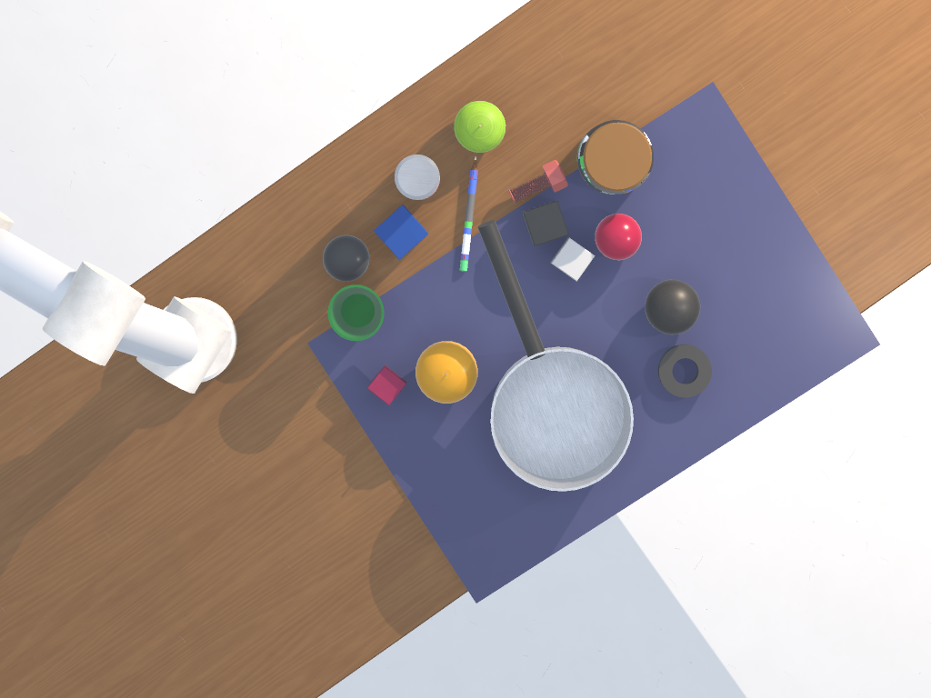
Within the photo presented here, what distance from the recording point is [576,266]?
3255mm

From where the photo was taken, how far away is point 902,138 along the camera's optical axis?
3.291m

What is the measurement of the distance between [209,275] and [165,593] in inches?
15.53

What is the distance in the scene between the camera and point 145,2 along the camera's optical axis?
154.38 inches

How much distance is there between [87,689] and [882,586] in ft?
4.146

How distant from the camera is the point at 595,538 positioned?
13.016ft

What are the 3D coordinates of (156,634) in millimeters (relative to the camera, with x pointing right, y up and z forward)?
(-379, -351, 3316)

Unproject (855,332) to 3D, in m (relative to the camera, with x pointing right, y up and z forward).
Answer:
(0.477, 0.021, 3.300)

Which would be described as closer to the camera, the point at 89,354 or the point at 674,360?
the point at 89,354

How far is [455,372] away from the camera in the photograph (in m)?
3.230

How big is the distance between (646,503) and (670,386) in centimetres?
70.6

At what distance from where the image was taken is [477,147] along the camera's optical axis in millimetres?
3241

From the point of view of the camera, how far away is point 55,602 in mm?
3312

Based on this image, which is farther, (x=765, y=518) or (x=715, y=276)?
(x=765, y=518)

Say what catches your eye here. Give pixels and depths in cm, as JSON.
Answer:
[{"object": "ball", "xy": [672, 306], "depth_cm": 323.0}, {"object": "bolt", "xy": [543, 181], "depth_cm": 326.5}]

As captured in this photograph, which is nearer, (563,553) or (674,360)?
(674,360)

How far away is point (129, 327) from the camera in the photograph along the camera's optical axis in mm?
2948

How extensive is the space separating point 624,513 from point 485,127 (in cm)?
91.8
